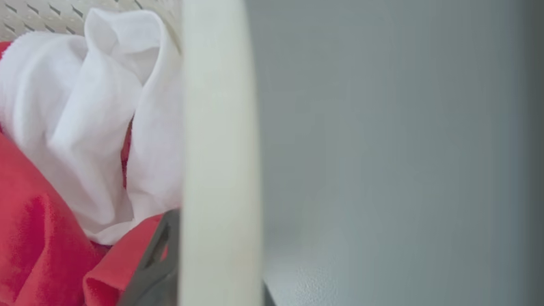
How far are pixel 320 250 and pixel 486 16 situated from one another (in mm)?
139

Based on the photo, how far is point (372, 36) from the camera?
0.628 ft

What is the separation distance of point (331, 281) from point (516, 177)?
10.3 cm

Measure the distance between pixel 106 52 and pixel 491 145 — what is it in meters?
0.183

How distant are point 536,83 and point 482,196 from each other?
0.194 ft

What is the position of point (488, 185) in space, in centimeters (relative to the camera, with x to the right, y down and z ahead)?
(10.6, 1.7, 18.3)

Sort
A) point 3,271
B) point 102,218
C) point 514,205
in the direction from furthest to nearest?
point 514,205, point 102,218, point 3,271

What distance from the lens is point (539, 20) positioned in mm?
191

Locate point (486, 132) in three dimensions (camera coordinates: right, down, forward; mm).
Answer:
(103, -9, 186)

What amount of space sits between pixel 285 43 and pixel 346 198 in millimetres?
88

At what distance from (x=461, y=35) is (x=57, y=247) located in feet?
0.682

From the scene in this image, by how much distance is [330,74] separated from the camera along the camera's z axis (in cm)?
19.0

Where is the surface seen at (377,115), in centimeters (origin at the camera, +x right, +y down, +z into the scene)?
(5.2, -1.8, 18.7)

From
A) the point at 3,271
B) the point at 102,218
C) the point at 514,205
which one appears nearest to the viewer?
the point at 3,271

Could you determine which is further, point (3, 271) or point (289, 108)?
point (289, 108)

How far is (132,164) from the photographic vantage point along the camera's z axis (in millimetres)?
134

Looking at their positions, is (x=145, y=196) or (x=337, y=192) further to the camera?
(x=337, y=192)

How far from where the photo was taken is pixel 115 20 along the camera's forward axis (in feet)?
0.417

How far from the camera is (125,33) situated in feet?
0.419

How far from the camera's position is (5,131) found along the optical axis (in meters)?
0.120

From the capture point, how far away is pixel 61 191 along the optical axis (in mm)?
123

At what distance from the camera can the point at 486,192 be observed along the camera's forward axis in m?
0.183
